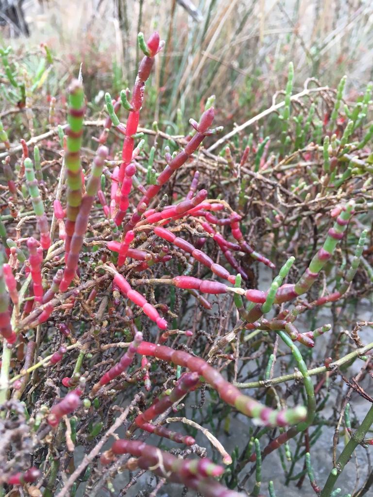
Input: In this image, is the spot at [282, 420] over 30cm away from the camera?
Output: Nope
Input: How far back from the lens is the spot at [2, 305], in centimeters?
Output: ~15.9cm
Input: What is the distance between the green stem segment at [74, 160] and the red succulent stem at [132, 128], measured point to point, in centimeters?
Output: ~6.3cm
Input: Distance of the red succulent stem at [132, 128] from the lens, in centimeters?
Output: ~20.2cm
Input: Estimate the distance between the camera and the green stem segment at [74, 160]. (Unit: centimeters)
Output: ~14.4cm
Input: depth of the spot at [134, 275]
(Unit: centimeters)
Output: ~23.2cm
